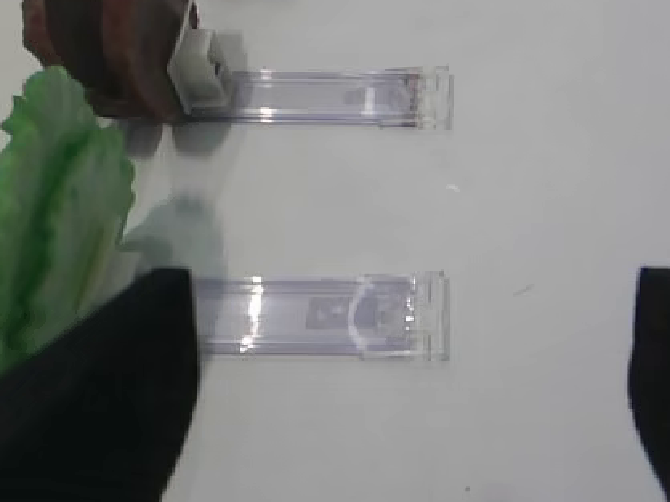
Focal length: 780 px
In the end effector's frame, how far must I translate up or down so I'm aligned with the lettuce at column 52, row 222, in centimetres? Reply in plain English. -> Move the gripper 5.0cm down.
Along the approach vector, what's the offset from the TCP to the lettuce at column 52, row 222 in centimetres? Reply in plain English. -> It's 13.4cm.
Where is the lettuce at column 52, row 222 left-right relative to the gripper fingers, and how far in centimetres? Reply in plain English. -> 12.1cm left, approximately.
